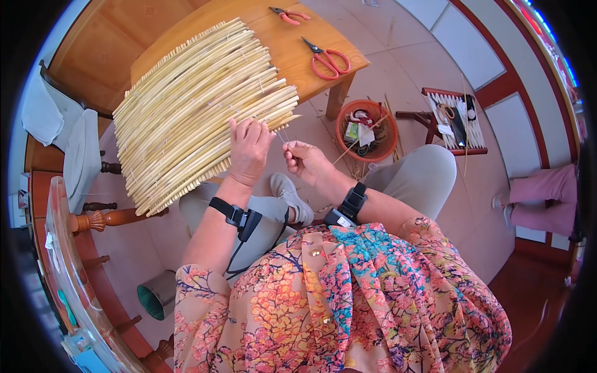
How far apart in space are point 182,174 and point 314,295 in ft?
1.228

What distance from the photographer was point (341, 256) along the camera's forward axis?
8.43 inches

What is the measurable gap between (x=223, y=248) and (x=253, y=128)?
0.720 feet

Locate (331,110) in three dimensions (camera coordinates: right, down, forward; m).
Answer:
(0.128, -0.300, 0.727)

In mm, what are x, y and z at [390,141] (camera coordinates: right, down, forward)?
(395, -188, 754)

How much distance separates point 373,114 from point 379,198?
580 millimetres

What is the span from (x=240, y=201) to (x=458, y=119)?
0.817 meters

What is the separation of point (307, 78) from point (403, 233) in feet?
1.235

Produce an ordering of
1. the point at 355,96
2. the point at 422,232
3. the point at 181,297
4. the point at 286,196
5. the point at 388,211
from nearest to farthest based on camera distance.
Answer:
the point at 181,297
the point at 422,232
the point at 388,211
the point at 286,196
the point at 355,96

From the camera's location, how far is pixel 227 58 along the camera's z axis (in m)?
0.374

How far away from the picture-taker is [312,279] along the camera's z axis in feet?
0.687

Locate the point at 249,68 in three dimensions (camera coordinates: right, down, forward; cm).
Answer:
(-11.6, -26.8, 37.2)

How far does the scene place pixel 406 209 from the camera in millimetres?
307

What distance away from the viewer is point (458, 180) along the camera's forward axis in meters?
0.772

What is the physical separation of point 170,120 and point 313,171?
37.7 centimetres

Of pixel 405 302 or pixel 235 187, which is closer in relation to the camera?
pixel 405 302

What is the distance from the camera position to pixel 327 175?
14.67 inches

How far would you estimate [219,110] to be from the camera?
0.371 m

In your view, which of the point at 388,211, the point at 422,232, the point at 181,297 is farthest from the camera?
the point at 388,211

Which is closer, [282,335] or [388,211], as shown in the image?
[282,335]

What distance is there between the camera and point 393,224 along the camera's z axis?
1.006 ft

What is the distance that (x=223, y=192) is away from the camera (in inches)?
13.40
